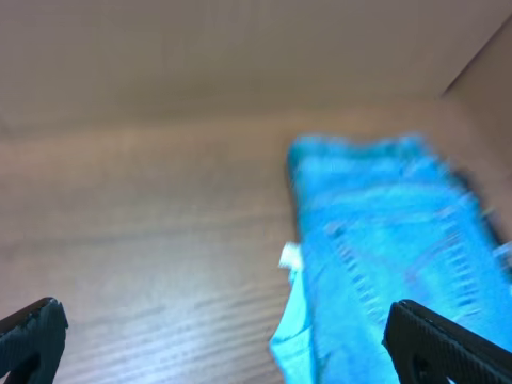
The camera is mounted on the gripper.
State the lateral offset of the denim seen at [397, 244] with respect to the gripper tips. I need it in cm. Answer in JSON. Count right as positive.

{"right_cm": 18.7}

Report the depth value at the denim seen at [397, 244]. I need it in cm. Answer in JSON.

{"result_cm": 37.7}

